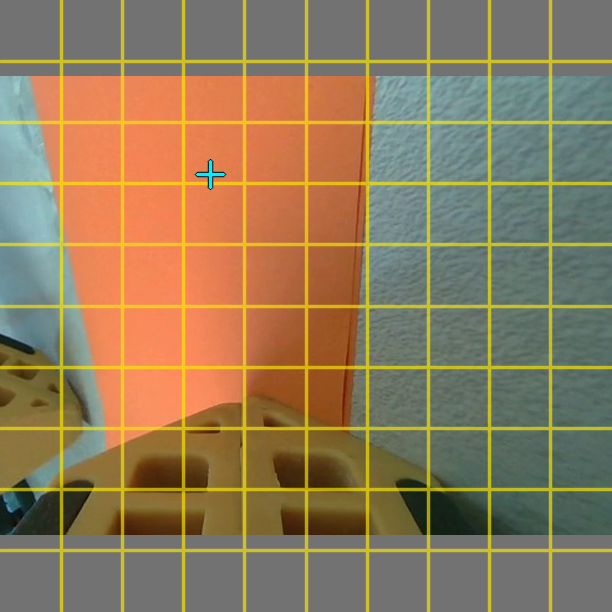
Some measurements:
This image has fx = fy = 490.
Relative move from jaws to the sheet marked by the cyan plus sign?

Left: 6 millimeters, up: 48 millimeters, forward: 4 millimeters.

